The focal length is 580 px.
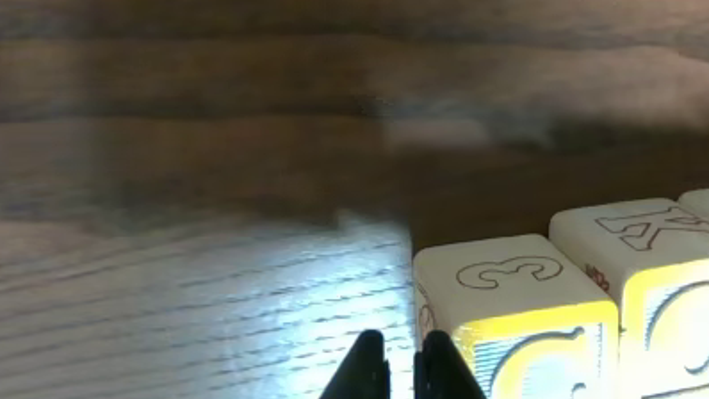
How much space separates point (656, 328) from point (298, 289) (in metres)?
0.067

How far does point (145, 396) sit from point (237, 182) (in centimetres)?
5.0

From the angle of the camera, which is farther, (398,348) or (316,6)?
(398,348)

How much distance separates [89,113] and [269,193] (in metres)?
0.035

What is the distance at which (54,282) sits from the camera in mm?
115

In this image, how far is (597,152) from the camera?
118 millimetres

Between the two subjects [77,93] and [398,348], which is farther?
[398,348]

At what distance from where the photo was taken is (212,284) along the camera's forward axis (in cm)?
11.9

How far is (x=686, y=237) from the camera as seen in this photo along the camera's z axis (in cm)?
10.2

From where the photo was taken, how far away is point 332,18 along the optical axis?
0.105 meters

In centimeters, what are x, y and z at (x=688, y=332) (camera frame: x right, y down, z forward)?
(5.7, 2.3, 9.7)

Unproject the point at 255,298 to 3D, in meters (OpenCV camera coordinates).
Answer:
(-0.020, 0.020, 0.121)

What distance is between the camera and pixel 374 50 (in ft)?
0.353

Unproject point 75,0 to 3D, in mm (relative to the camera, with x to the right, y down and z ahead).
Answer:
(-48, -34, 100)

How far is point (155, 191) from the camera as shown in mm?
112

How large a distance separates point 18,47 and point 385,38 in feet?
0.209

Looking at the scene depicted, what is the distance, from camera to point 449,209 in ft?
0.390

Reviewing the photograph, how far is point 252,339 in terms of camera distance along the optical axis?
12.3cm

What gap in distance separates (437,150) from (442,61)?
0.058 feet
